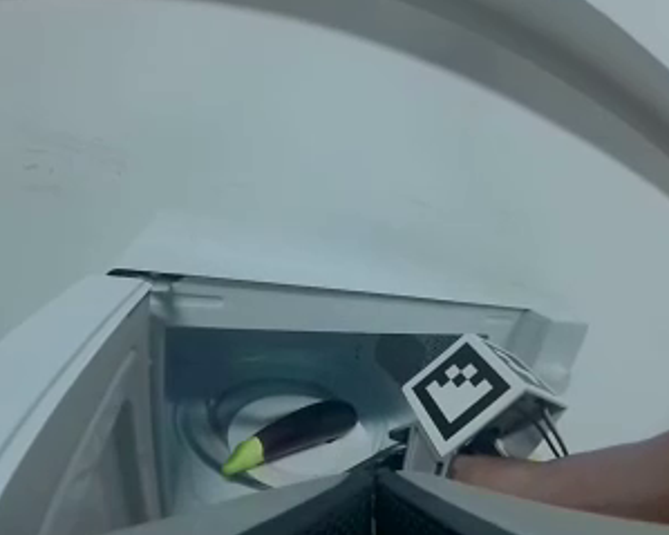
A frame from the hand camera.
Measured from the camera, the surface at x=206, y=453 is 30.9 cm away.
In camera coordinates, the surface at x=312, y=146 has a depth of 55.6 cm.
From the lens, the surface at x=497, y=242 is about 62.1 cm away.
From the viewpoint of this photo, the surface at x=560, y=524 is 5.4 cm away.
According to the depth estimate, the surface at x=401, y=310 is 24.5 cm from the camera.
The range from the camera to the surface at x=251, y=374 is 46.5 cm.
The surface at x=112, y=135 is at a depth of 51.8 cm.
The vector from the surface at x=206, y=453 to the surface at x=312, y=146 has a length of 47.0 cm.
